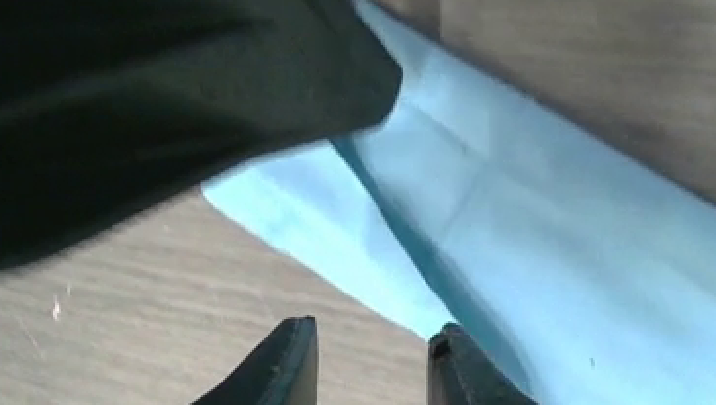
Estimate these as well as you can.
How far is the surface at column 374, row 157 away from the surface at column 533, row 124, in centimeters?
Answer:
3.4cm.
is the camera less than 7cm away from the surface at column 135, row 124
(Y/N)
Answer:
N.
At what distance from the camera does the surface at column 533, row 124 appear, in centimeters?
Answer:
15.3cm.
depth check: the surface at column 153, row 272 beyond the surface at column 668, row 175? (Y/N)
Answer:
Y.
What's the distance from my viewpoint to the surface at column 374, row 157, in centimeters?
Answer:
17.0cm.
How far from the camera would you say the surface at column 353, row 42 is, in centimeters?
Answer:
13.0cm.
